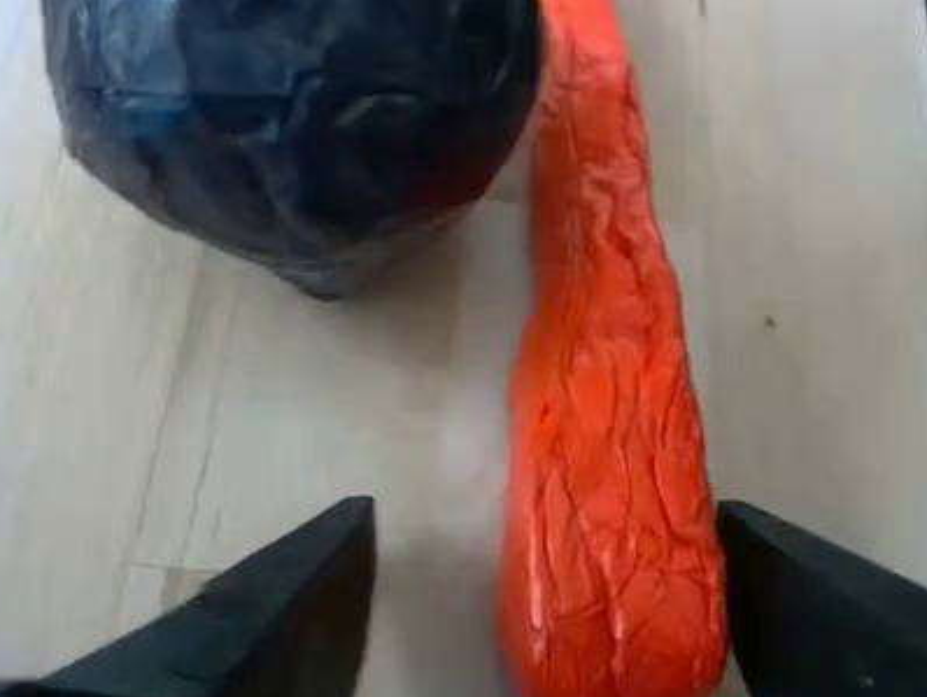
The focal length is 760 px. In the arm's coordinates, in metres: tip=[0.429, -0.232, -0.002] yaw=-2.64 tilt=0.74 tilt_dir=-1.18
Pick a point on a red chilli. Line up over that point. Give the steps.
Red chilli: at (613, 448)
Going straight down, the gripper lands at: (559, 538)
Offset right in the image ≈ 0.004 m
Offset up in the image ≈ 0.007 m
Image right, in the arm's axes = (cos(yaw), sin(yaw)) = (cos(-2.64), sin(-2.64)) = (-0.877, -0.481)
Image up, in the arm's axes = (-sin(yaw), cos(yaw)) = (0.481, -0.877)
Move = offset right * image right + offset up * image up = 0.004 * (-0.877, -0.481) + 0.007 * (0.481, -0.877) = (0.000, -0.008) m
Goal = tip + move = (0.429, -0.232) + (0.000, -0.008) = (0.429, -0.240) m
Length of the move = sqrt(0.000^2 + (-0.008)^2) = 0.008 m
Lined up already (within 0.02 m)? 0.008 < 0.02, so yes
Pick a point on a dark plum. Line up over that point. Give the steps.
Dark plum: at (287, 106)
Going straight down, the gripper lands at: (559, 538)
Offset right in the image ≈ -0.034 m
Offset up in the image ≈ 0.034 m
Image right, in the arm's axes = (cos(yaw), sin(yaw)) = (cos(-2.64), sin(-2.64)) = (-0.877, -0.481)
Image up, in the arm's axes = (-sin(yaw), cos(yaw)) = (0.481, -0.877)
Move = offset right * image right + offset up * image up = -0.034 * (-0.877, -0.481) + 0.034 * (0.481, -0.877) = (0.046, -0.013) m
Goal = tip + move = (0.429, -0.232) + (0.046, -0.013) = (0.475, -0.245) m
Length of the move = sqrt(0.046^2 + (-0.013)^2) = 0.048 m
Lined up already (within 0.02 m)? 0.048 >= 0.02, so no
